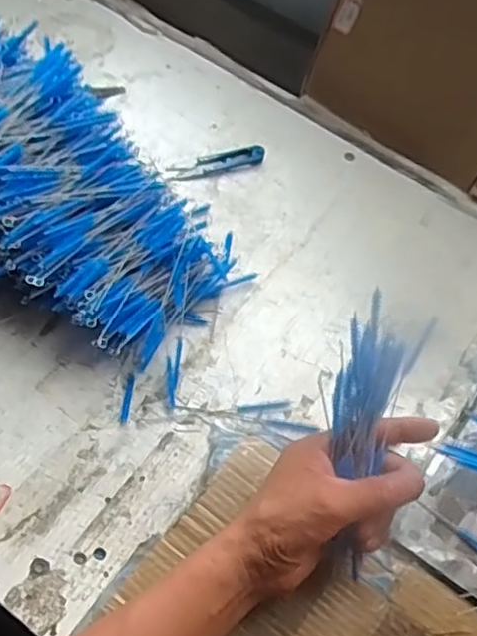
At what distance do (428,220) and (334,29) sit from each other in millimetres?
237

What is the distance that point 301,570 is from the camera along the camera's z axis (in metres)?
0.413

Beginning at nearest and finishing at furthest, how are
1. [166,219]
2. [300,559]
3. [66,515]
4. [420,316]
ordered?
[300,559]
[66,515]
[166,219]
[420,316]

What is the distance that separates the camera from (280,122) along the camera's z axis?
758 millimetres

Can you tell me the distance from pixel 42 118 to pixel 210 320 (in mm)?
219

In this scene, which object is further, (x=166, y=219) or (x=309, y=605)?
(x=166, y=219)

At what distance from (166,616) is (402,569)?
19.2 cm

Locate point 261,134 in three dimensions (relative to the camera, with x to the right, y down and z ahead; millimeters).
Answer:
(20, -192, 742)

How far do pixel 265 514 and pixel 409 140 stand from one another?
0.495 metres

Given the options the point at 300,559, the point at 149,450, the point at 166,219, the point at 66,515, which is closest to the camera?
the point at 300,559

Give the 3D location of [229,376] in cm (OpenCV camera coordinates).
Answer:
(-1.0, 5.3, 54.5)

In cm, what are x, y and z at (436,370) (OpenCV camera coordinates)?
(17.2, 5.1, 58.5)

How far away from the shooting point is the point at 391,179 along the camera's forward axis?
0.725 meters

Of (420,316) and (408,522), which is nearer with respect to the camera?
(408,522)

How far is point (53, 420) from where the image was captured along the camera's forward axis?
48.7cm

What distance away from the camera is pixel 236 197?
2.212 ft

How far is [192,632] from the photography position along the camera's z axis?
1.202 feet

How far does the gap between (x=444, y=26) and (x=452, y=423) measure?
40.1 cm

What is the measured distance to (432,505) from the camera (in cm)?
49.2

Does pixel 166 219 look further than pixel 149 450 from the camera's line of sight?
Yes

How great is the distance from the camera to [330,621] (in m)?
0.432

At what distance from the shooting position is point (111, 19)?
813 millimetres

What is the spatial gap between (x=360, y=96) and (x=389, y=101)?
3.4 centimetres
